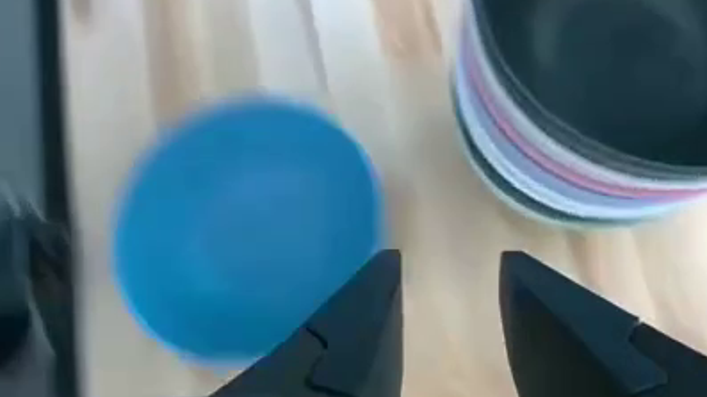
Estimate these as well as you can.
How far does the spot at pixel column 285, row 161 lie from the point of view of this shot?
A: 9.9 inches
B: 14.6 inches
B
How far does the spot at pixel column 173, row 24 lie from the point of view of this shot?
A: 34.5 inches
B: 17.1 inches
B
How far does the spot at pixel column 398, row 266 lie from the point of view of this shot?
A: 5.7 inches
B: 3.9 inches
B
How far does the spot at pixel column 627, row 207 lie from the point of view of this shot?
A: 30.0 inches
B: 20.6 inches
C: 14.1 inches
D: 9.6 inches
D
